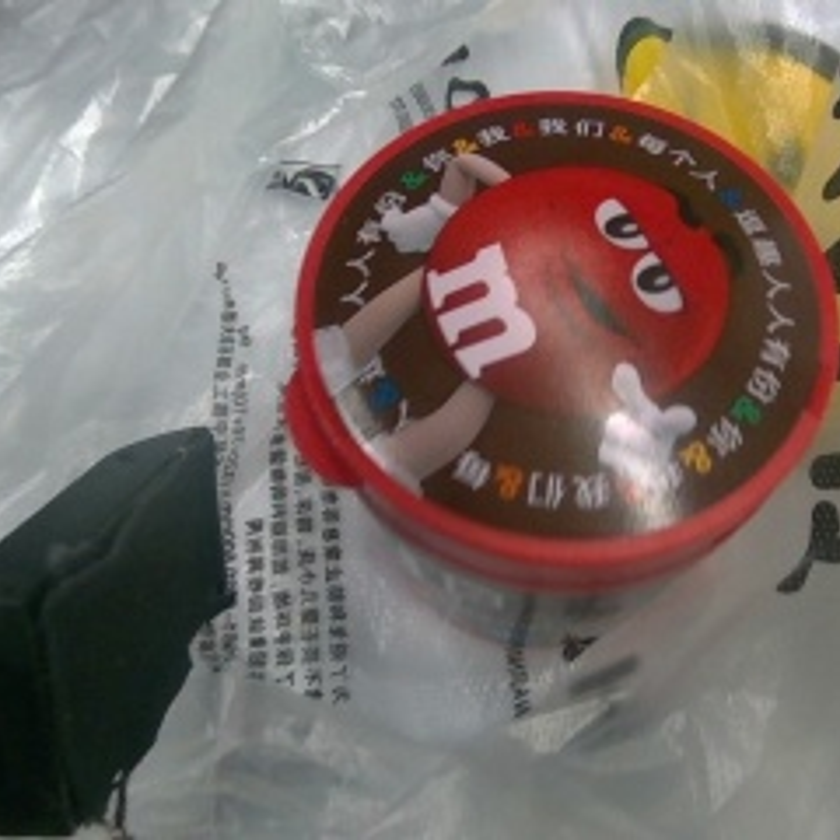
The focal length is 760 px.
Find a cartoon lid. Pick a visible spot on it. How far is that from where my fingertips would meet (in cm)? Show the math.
Where the fingertips would meet: pixel (541, 463), depth ≈ 11.2 cm
Cartoon lid: pixel (568, 341), depth ≈ 8.4 cm
Forward = object depth - fingertip depth = 8.4 - 11.2 = -2.8 cm
Right of the fingertips ≈ 0.1 cm
Down from the fingertips ≈ -1.5 cm
Total distance = √(forward² + right² + down²) = √((-2.8)² + 0.1² + (-1.5)²) = 3.2 cm
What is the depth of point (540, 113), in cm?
9.9
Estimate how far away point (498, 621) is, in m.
0.145
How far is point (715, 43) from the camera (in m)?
0.187
